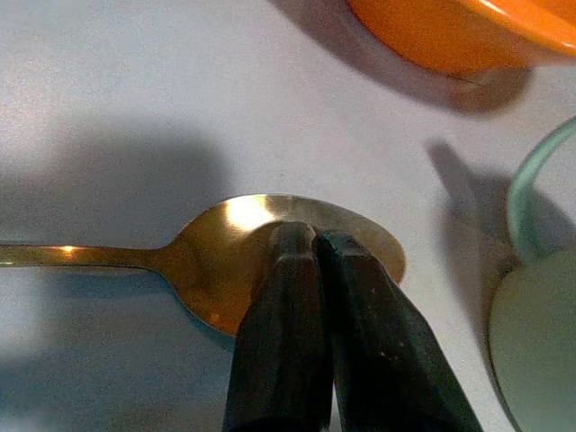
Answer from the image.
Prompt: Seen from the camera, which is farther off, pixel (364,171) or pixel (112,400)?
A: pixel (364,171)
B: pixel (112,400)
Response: A

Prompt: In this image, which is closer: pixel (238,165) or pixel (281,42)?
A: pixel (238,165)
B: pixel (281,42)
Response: A

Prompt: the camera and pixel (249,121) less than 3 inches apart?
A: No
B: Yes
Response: A

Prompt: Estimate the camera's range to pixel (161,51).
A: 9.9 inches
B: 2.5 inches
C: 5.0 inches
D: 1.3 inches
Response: C

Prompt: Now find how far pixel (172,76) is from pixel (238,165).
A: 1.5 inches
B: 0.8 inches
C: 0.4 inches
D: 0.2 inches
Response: A

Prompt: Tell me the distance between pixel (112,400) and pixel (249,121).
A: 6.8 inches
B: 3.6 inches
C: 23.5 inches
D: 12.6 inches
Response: B

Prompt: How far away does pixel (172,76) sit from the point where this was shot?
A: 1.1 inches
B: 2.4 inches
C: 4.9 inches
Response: C

